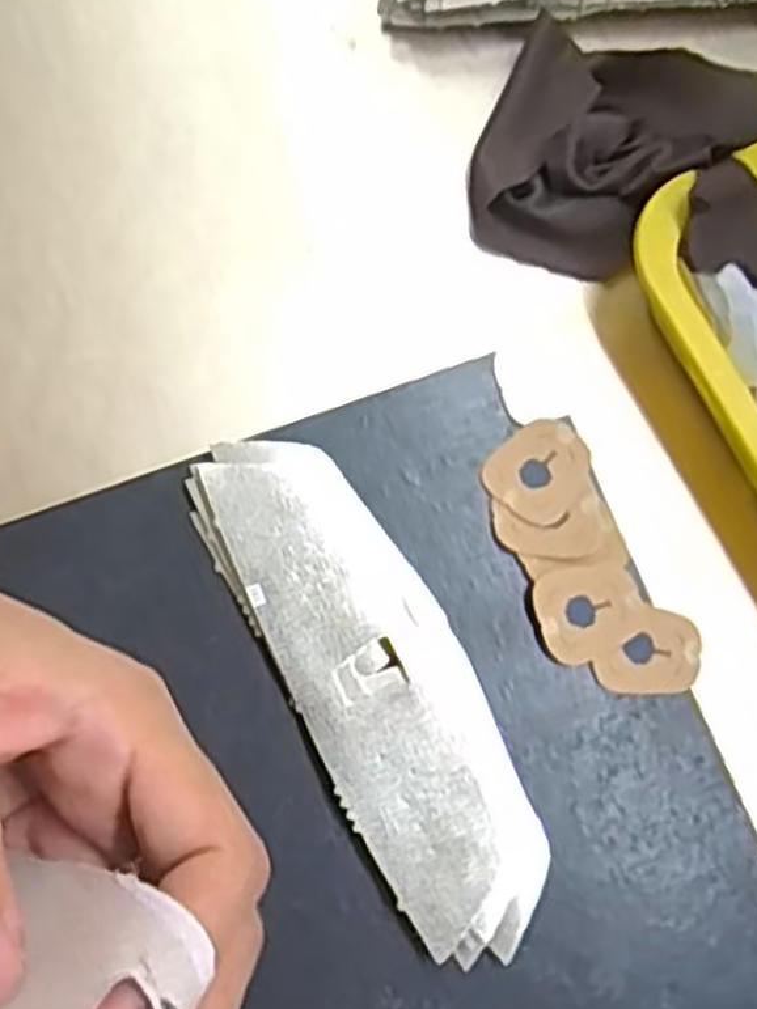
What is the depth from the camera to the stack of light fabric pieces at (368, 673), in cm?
36.1
